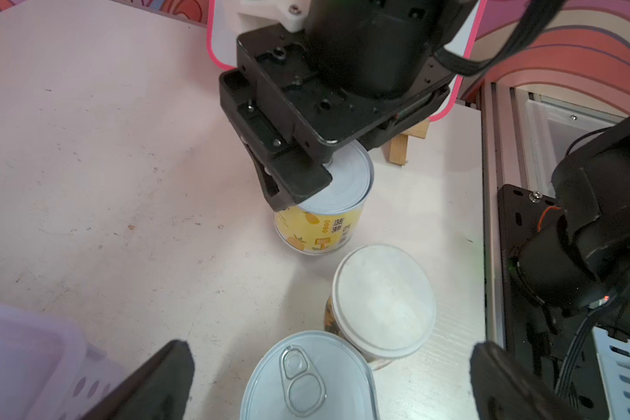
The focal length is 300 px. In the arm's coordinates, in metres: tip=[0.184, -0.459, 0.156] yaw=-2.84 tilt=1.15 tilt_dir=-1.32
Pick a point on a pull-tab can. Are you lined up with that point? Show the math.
Pull-tab can: at (308, 403)
Where the gripper would land if lowered vertically: (314, 393)
Gap right in the picture ≈ -0.002 m
Gap up in the picture ≈ -0.004 m
Picture right, in the arm's axes = (cos(yaw), sin(yaw)) = (cos(-2.84), sin(-2.84)) = (-0.955, -0.297)
Picture up, in the arm's axes = (-sin(yaw), cos(yaw)) = (0.297, -0.955)
Move = gap right · picture right + gap up · picture up = -0.002 · (-0.955, -0.297) + (-0.004) · (0.297, -0.955) = (0.001, 0.004) m
New position = tip + move = (0.184, -0.459) + (0.001, 0.004) = (0.185, -0.455) m
Distance to move = √(0.001² + 0.004²) = 0.004 m
Lined up (within 0.02 m)? 0.004 < 0.02, so yes
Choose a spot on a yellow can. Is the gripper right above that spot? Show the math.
Yellow can: at (320, 229)
Where the gripper would land if lowered vertically: (314, 393)
Gap right in the picture ≈ 0.002 m
Gap up in the picture ≈ 0.090 m
Picture right, in the arm's axes = (cos(yaw), sin(yaw)) = (cos(-2.84), sin(-2.84)) = (-0.955, -0.297)
Picture up, in the arm's axes = (-sin(yaw), cos(yaw)) = (0.297, -0.955)
Move = gap right · picture right + gap up · picture up = 0.002 · (-0.955, -0.297) + 0.090 · (0.297, -0.955) = (0.025, -0.087) m
New position = tip + move = (0.184, -0.459) + (0.025, -0.087) = (0.209, -0.546) m
Distance to move = √(0.025² + (-0.087)²) = 0.091 m
Lined up (within 0.02 m)? 0.091 ≥ 0.02, so no
